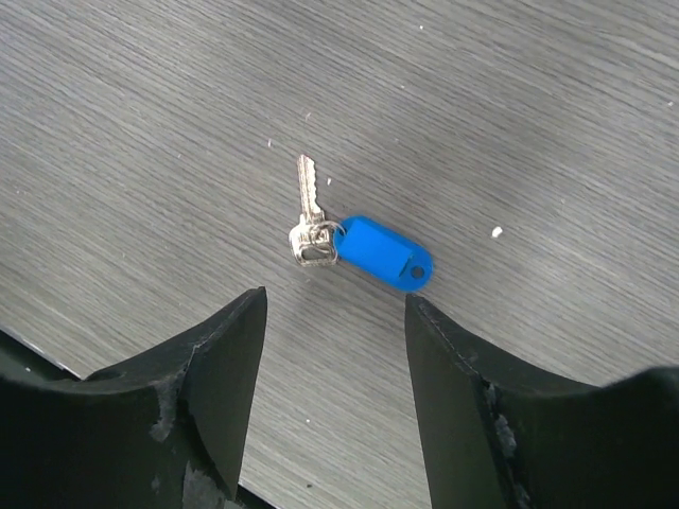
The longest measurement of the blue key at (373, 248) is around 49 mm.
